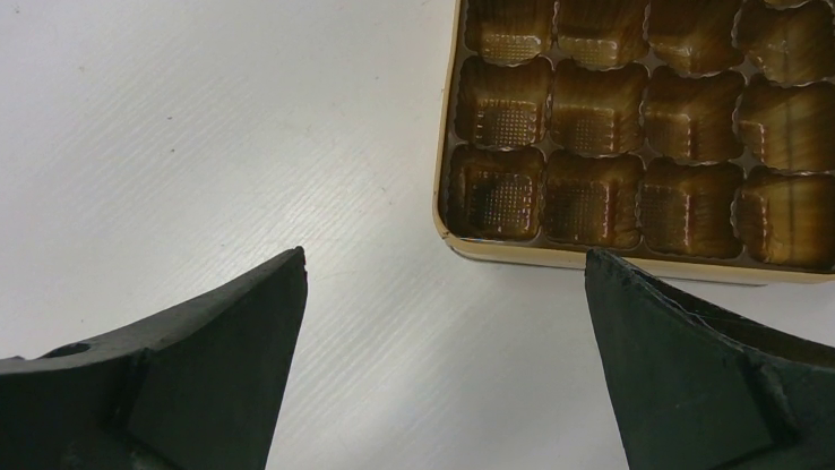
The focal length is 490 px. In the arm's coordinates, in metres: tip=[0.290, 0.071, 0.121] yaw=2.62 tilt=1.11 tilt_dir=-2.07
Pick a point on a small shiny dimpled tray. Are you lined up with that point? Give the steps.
Small shiny dimpled tray: pixel (713, 57)
Spot straight below the gripper: (455, 281)
Gap right in the image ≈ 0.135 m
Gap up in the image ≈ 0.112 m
Image right, in the arm's axes = (cos(yaw), sin(yaw)) = (cos(2.62), sin(2.62)) = (-0.867, 0.498)
Image up, in the arm's axes = (-sin(yaw), cos(yaw)) = (-0.498, -0.867)
Move = gap right × image right + gap up × image up = 0.135 × (-0.867, 0.498) + 0.112 × (-0.498, -0.867) = (-0.173, -0.030) m
Target = tip + move = (0.290, 0.071) + (-0.173, -0.030) = (0.117, 0.041) m
Length of the move = √((-0.173)² + (-0.030)²) = 0.176 m
Lined up (within 0.02 m)? 0.176 ≥ 0.02, so no
